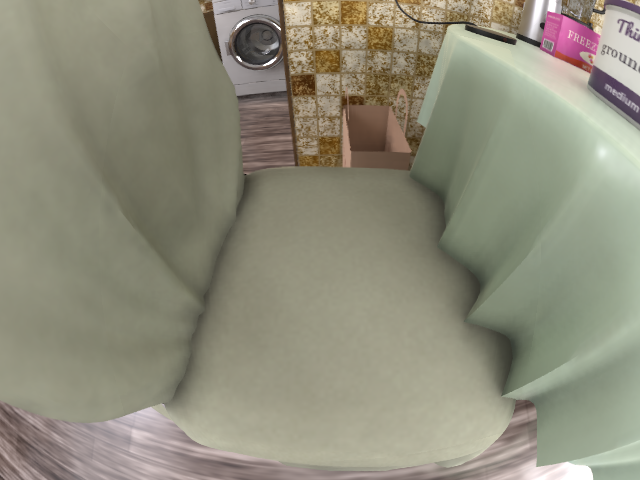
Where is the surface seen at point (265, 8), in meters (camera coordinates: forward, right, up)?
(1.478, -0.382, 1.623)

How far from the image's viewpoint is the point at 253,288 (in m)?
0.316

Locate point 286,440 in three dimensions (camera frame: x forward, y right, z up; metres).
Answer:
(0.215, -0.031, -0.187)

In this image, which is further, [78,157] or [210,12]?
[210,12]

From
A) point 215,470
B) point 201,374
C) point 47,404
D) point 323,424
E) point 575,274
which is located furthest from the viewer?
point 215,470

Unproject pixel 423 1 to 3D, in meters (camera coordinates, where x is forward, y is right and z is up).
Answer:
(0.588, 0.310, 0.715)

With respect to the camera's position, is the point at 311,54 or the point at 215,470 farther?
the point at 311,54

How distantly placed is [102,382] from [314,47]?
0.927 meters

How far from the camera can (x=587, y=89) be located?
0.191 meters

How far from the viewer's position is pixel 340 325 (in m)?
0.283

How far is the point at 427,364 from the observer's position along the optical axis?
25.0 centimetres

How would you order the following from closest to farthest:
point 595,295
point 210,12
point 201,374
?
point 595,295 → point 201,374 → point 210,12

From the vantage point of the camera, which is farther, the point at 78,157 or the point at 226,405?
the point at 226,405

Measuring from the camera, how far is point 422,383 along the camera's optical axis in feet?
0.781

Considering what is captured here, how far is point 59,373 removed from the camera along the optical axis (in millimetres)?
109

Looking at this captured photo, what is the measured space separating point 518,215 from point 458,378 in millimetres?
171

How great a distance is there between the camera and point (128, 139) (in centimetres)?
18.9

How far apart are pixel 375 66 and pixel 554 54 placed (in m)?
0.559

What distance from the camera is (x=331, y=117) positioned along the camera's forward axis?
0.931 m

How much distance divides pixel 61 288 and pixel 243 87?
2.269 m

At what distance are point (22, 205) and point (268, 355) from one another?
0.249m

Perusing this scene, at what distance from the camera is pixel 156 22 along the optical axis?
188 millimetres

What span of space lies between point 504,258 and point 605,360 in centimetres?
15.0
